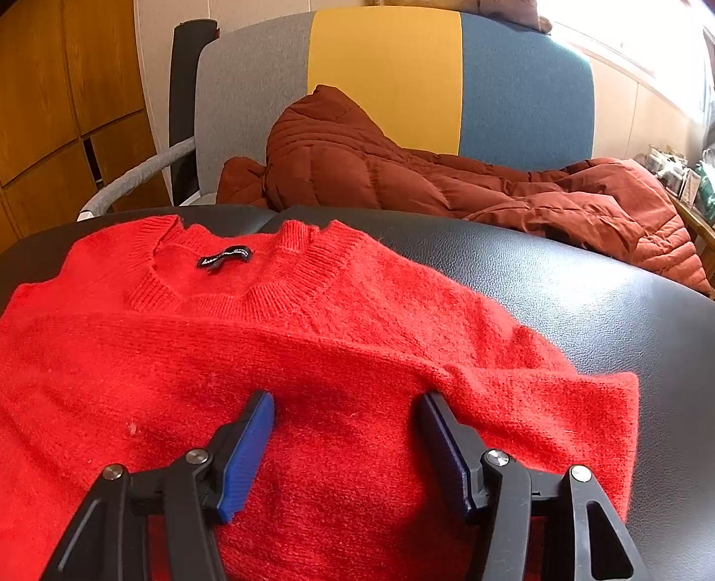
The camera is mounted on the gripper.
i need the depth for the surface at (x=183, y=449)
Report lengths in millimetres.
Depth: 92 mm.
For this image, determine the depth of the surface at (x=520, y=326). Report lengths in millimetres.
Looks like 151 mm.
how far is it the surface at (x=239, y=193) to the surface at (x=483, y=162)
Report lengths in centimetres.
Looks like 56.3 cm.
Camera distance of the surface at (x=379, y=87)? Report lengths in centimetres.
Around 61.1 cm.
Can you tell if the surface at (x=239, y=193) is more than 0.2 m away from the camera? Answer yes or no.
yes
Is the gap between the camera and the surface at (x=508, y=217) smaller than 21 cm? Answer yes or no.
no
